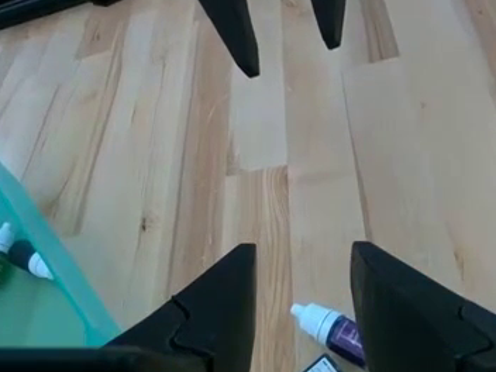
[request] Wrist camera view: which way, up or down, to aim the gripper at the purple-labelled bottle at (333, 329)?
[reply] down
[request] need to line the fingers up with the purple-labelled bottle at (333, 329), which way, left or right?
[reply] right
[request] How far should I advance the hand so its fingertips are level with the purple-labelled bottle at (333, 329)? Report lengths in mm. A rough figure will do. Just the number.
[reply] 85
